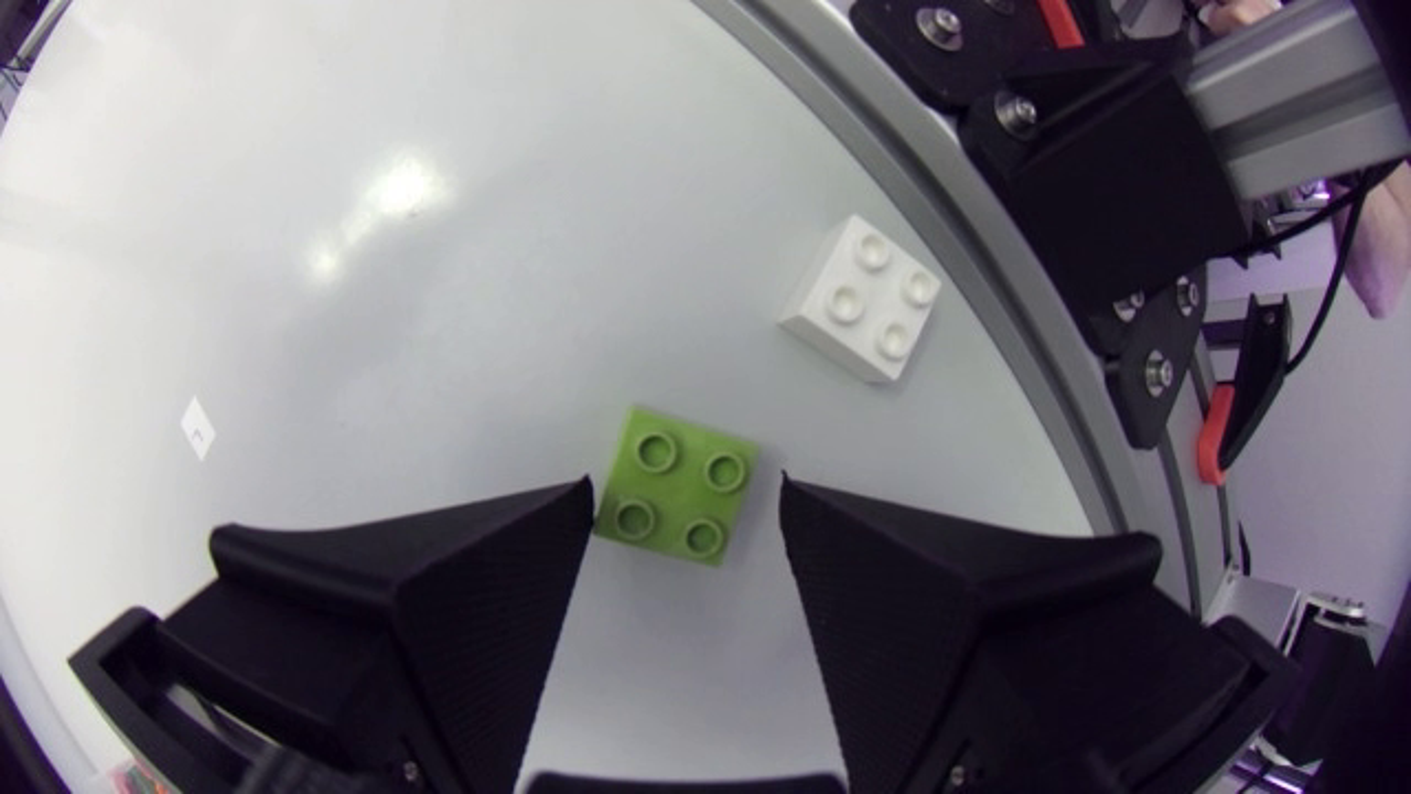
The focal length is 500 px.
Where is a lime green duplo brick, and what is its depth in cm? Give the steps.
Location: (684, 466)
Edges: (613, 469), (739, 508)
Size in pixels = √((739 − 613)² + (508 − 469)²) = 132 px
Real size ≈ 3.2 cm
Distance from the camera = focal length × real size ÷ size in pixels = 500 × 3.2 ÷ 132 = 12.1 cm
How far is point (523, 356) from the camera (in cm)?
12.7
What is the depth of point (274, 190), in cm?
11.7
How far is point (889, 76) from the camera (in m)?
0.103
